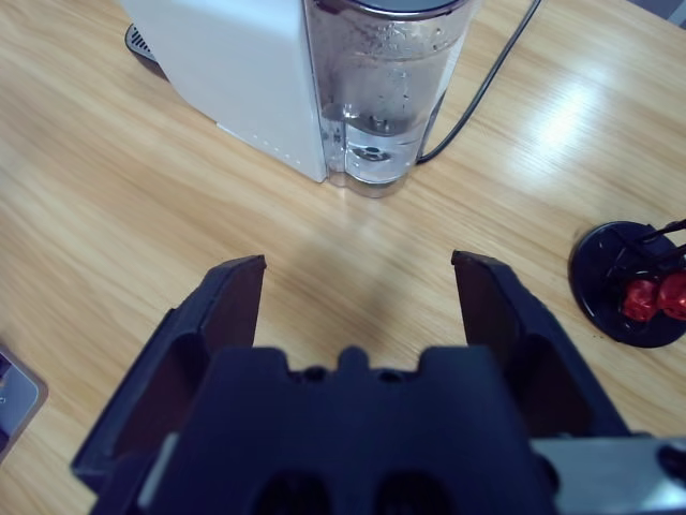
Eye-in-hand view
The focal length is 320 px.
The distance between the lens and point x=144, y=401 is 0.06 meters.
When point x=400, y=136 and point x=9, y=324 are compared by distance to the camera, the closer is point x=400, y=136.
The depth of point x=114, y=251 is 0.28 meters.
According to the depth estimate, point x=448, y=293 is 0.27 meters from the camera.
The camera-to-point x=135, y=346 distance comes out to 0.26 meters.
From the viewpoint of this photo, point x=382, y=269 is 0.28 meters away.
